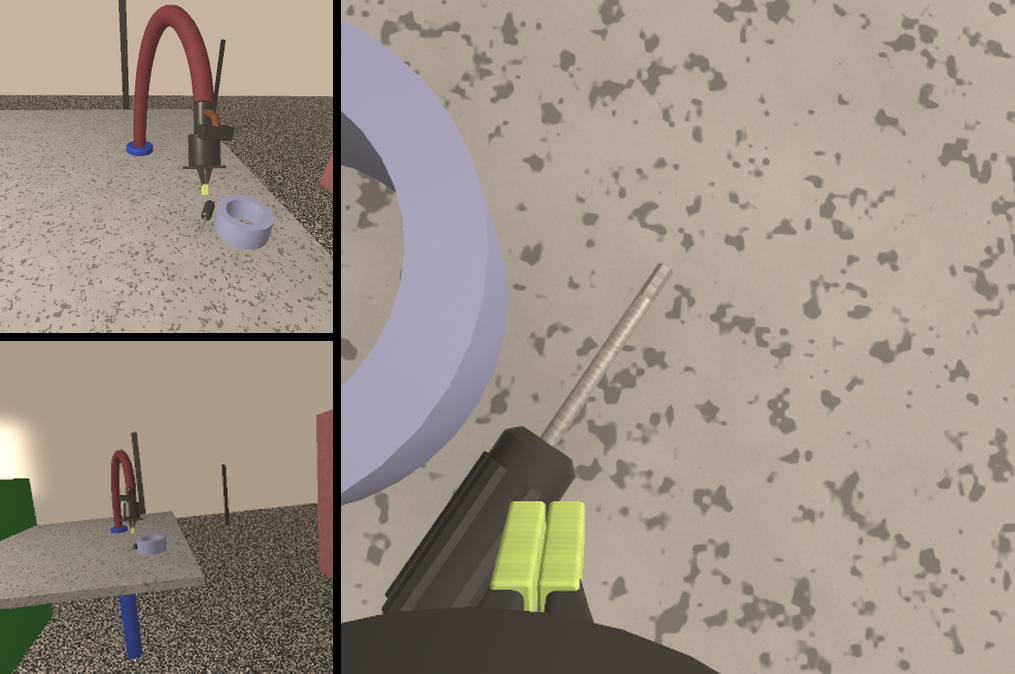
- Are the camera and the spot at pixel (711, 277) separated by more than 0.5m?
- no
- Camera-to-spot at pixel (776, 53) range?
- 0.208m
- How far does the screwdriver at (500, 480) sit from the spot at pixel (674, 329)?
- 0.062m
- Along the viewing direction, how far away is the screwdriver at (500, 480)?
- 0.158m
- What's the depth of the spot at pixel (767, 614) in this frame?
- 0.184m
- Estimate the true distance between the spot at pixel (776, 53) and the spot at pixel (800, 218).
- 0.049m
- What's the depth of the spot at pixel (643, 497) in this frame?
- 0.183m
